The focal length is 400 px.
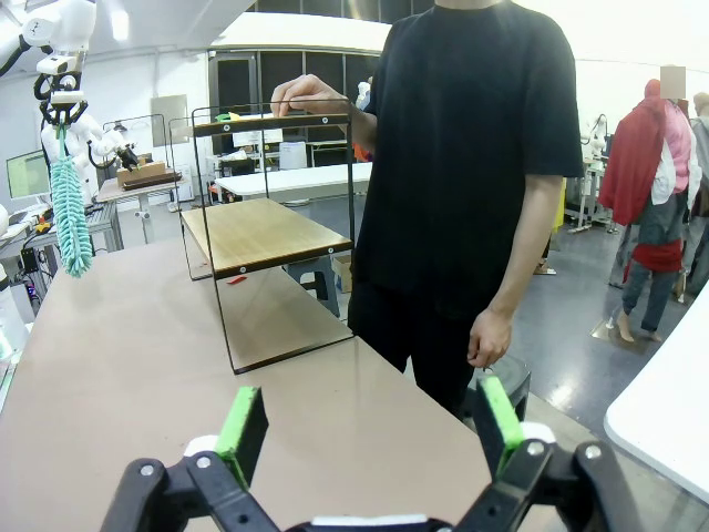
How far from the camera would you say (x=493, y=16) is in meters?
0.511

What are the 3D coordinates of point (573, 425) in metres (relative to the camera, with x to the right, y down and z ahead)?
(0.903, 0.606, 1.389)

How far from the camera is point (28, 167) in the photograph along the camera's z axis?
8.536 feet

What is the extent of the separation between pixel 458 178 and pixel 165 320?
584mm

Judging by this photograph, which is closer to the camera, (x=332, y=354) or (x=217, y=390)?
(x=217, y=390)

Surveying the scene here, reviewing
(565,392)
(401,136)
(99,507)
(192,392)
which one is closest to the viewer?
(99,507)

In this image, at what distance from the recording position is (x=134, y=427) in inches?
17.15

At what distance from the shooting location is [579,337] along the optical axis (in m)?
2.058

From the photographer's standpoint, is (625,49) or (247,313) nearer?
(247,313)

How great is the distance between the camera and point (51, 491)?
31.5 centimetres

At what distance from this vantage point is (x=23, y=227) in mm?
1876

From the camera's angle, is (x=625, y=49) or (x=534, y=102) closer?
(x=534, y=102)

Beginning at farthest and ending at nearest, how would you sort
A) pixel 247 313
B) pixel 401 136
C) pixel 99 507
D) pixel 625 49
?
pixel 625 49 → pixel 247 313 → pixel 401 136 → pixel 99 507

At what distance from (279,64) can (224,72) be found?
94.2 cm

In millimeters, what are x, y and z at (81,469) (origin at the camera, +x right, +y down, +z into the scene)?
(-325, 229, 356)

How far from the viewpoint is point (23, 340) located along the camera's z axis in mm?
806

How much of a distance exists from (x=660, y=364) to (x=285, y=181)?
6.483 ft

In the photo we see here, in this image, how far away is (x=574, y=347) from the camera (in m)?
1.966

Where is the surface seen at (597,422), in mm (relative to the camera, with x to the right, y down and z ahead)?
(1054, 627, 1417)

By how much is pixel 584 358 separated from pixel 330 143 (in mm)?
5940

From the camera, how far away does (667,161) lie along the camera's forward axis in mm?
1542

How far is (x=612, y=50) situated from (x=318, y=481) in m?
5.956

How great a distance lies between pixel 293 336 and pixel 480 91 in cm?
49.2
